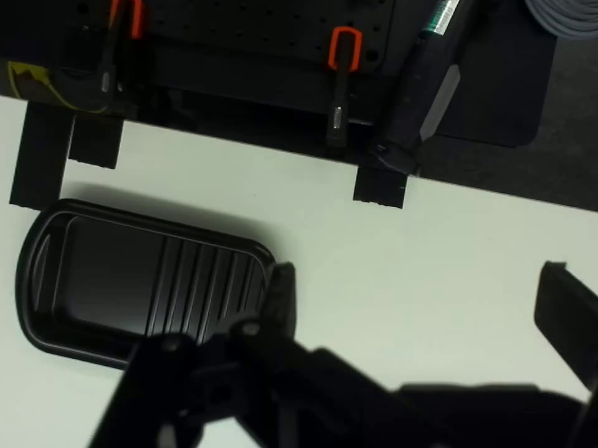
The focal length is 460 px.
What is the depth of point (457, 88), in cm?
44.4
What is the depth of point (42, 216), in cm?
43.7
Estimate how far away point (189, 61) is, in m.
0.450
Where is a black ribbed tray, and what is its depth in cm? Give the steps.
Pixel: (128, 275)
Opposite edges: (17, 266), (233, 315)
Size in the image = sqrt((233 - 17)^2 + (315 - 266)^2) = 221 px
True size: about 21.1 cm
Distance = focal length * true size / size in the image = 460 * 21.1 / 221 = 43.9 cm
